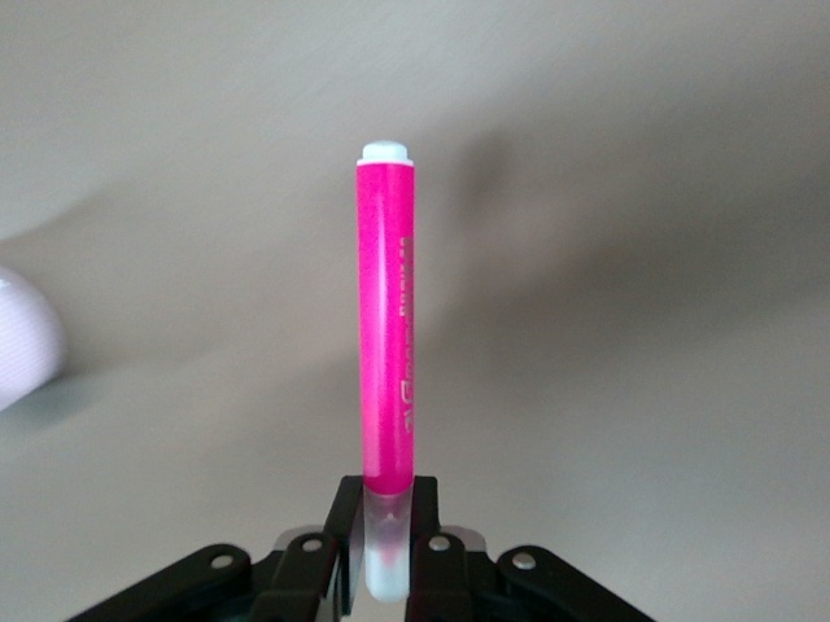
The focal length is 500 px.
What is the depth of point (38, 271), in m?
0.242
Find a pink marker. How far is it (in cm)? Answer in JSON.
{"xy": [384, 167], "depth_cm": 12.6}
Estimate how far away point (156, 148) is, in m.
0.209
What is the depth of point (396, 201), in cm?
12.9
